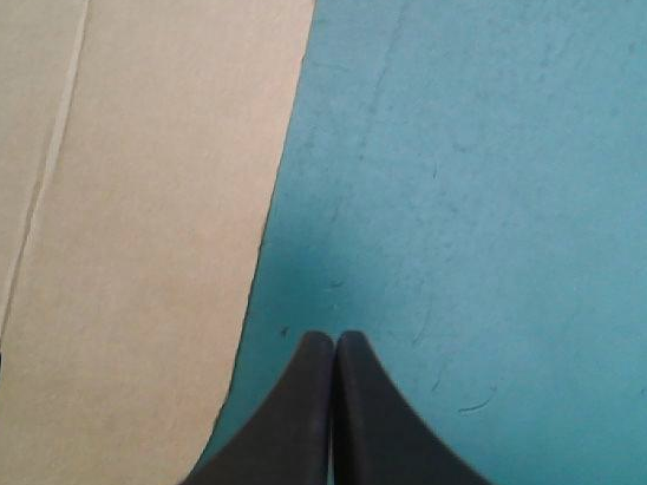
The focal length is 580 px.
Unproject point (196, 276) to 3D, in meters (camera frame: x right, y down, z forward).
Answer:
(-0.058, 0.016, 0.270)

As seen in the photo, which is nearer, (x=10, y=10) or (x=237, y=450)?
(x=237, y=450)

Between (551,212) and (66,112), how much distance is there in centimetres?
22.9

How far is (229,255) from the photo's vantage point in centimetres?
27.0

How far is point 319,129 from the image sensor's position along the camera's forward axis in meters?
0.27

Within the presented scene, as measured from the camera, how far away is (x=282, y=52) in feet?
0.88

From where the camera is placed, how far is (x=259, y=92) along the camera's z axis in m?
0.27

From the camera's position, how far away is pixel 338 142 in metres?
0.27

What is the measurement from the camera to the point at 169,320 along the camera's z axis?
0.27 meters

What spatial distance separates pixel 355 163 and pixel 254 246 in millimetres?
61

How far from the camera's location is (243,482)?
70 millimetres

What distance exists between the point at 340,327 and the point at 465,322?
0.06 meters

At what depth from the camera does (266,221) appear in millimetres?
270

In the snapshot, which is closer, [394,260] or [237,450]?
[237,450]

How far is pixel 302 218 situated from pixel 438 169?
0.07 meters

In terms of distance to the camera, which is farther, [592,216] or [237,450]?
[592,216]

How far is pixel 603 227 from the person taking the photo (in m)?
0.28

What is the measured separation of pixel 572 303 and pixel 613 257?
3.0 cm

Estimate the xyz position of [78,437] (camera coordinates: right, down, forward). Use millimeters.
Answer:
(-110, 88, 269)

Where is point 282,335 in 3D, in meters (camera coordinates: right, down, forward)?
(-0.019, 0.043, 0.274)

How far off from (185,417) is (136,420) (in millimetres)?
22
